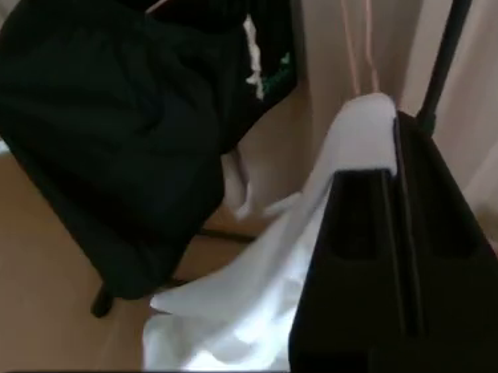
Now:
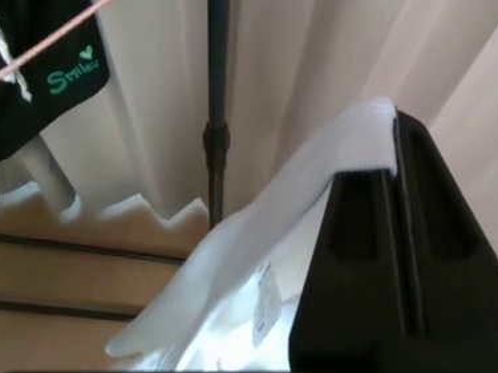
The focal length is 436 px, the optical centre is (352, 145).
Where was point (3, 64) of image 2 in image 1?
[252, 70]
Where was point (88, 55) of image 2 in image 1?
[286, 60]
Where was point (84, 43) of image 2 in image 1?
[284, 49]
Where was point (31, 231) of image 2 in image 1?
[211, 225]
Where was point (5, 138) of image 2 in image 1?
[232, 136]
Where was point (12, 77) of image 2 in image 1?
[255, 80]
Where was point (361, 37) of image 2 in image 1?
out of view
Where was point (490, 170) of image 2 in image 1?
out of view
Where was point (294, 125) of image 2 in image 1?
[452, 122]
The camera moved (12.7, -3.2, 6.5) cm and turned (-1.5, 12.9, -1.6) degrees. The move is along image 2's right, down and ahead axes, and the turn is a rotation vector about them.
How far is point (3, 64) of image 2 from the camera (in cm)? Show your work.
Match in image 1: (252, 70)
Lens distortion: too large to triangulate
Estimated depth ≈ 49.4 cm
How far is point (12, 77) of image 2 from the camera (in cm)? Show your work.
Match in image 1: (255, 80)
Lens distortion: small
Corrected for the turn = (255, 80) rotated by (1.5, -12.9, 1.6) degrees = (146, 58)
Shift in x = 146 - 12 = 134 px
Pixels from centre = 146 - 352 = -206 px
Depth = (focal length × move right - pixels from centre × move ahead) / shift = (436 × 12.7 - (-206) × 6.5) / 134 = (5537.2 - (-1339)) / 134 = 6876.2 / 134 = 51.3 cm
